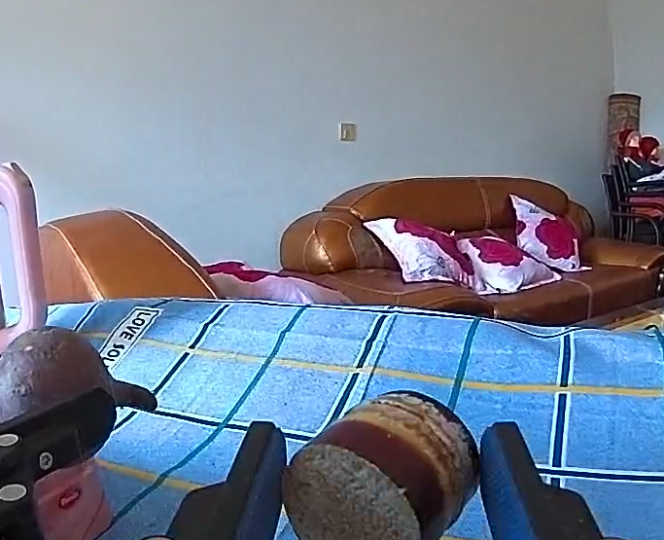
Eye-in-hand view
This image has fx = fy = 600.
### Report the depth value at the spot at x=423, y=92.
3.18 m

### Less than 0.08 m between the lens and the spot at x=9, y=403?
nope

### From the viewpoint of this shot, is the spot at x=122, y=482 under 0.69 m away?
yep

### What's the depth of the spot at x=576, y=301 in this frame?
2.53 m

